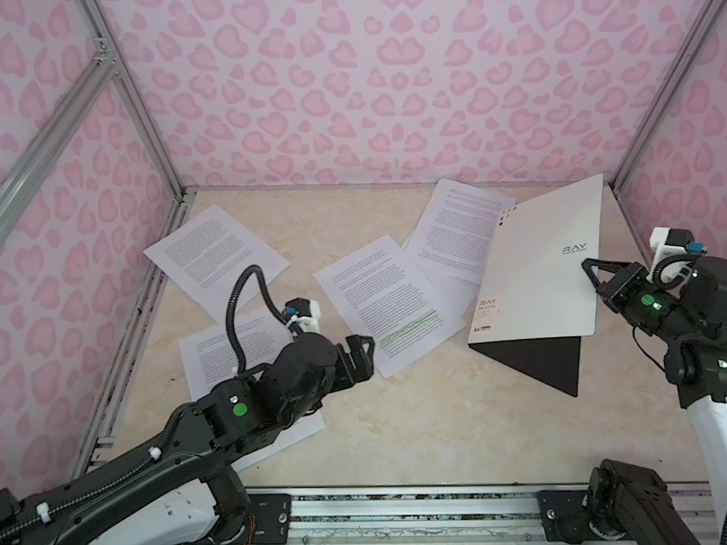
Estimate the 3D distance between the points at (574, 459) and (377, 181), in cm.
77.8
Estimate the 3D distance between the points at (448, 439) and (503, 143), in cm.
71.3
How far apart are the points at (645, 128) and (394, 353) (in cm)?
80.7
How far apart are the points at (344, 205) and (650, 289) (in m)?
0.749
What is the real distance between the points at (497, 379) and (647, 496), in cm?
29.8
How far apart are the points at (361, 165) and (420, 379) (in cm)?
57.5
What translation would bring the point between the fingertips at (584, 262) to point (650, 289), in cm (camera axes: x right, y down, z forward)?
4.1, 2.8, -10.7
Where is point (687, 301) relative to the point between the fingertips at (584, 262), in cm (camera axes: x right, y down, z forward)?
4.7, 3.5, -17.1
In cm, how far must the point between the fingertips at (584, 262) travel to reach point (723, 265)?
20.0
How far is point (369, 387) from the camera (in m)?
0.894
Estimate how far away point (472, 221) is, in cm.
115.9
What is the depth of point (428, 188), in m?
1.236
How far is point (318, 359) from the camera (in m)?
0.562
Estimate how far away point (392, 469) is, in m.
0.802
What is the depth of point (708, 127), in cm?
95.3
